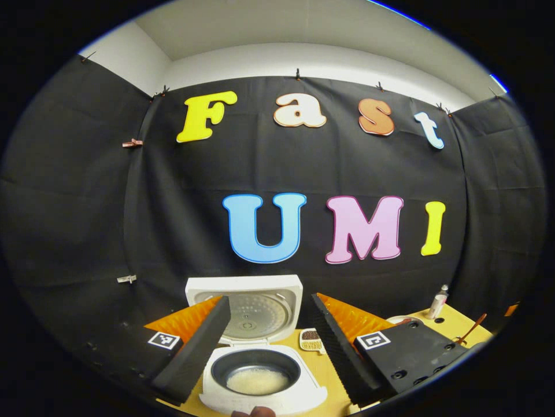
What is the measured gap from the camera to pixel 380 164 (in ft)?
2.262

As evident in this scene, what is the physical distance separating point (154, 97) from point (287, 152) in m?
0.963

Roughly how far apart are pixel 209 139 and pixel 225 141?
7.6cm

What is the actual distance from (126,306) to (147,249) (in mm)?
361

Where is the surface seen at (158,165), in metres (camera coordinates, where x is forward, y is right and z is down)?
(0.708, -0.550, -0.233)

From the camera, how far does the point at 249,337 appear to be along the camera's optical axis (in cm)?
34.8

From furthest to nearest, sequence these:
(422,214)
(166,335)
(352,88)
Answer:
(352,88)
(422,214)
(166,335)

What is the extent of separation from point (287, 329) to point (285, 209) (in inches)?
18.78

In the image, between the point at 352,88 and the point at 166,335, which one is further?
the point at 352,88

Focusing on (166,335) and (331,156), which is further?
(331,156)

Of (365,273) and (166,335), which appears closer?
(166,335)

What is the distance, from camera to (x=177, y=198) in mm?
704

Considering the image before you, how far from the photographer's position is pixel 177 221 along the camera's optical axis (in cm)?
69.5

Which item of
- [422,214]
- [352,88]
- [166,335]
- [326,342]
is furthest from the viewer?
[352,88]

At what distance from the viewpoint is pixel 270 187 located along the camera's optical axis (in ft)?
2.344

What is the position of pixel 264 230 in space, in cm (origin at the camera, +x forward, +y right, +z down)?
(69.7, -4.9, 9.6)

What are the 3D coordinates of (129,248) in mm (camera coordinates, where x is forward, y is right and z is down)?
(630, -680, 207)

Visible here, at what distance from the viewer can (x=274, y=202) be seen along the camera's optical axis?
0.708 m

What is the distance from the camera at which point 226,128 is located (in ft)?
2.416

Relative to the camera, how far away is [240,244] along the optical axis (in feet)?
2.267

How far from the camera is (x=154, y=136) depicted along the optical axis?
2.402 ft

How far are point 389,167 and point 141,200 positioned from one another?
112.5cm

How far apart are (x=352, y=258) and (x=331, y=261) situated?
0.300 feet
